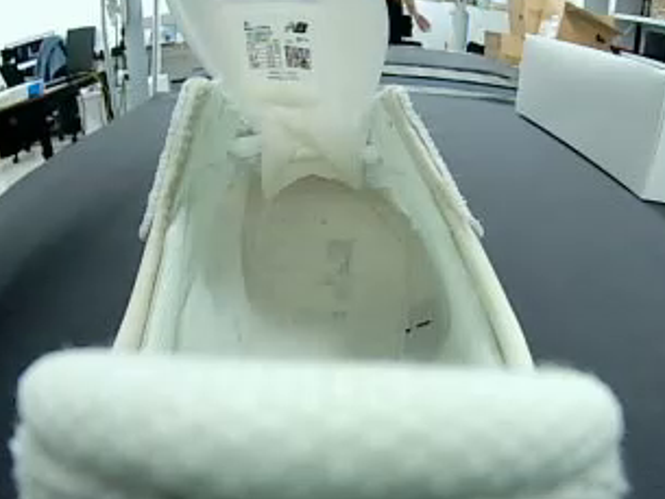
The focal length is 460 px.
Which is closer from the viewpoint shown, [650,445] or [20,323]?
[650,445]

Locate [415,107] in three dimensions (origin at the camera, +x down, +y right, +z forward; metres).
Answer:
(-0.225, 0.127, 0.686)

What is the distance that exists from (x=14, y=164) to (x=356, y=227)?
4.61m

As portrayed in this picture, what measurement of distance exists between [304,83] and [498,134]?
48.8cm

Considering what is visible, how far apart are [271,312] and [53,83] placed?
2262 mm

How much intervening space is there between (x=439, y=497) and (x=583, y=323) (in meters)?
0.21

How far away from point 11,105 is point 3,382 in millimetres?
1829

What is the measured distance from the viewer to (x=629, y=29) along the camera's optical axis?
3742mm

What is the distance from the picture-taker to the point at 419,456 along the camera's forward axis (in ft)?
0.13

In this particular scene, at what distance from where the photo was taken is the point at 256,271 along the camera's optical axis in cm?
18.7

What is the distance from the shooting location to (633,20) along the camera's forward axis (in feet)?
11.18

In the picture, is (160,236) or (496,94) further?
(496,94)

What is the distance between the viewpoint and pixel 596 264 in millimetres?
273

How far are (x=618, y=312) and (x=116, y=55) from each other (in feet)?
7.38

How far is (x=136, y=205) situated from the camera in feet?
1.13

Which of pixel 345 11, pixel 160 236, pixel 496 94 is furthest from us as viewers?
pixel 496 94

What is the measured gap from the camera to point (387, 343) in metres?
0.16

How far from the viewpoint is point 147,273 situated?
96 mm

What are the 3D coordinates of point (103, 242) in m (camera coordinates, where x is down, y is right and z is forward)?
(-0.010, -0.156, 0.288)

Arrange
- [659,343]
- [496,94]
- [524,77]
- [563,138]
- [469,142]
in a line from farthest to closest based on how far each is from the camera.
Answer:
[496,94] → [524,77] → [563,138] → [469,142] → [659,343]

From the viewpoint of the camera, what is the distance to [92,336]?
7.92 inches

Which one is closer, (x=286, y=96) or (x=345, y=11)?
(x=345, y=11)

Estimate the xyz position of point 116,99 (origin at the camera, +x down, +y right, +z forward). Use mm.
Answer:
(-755, -997, 1925)
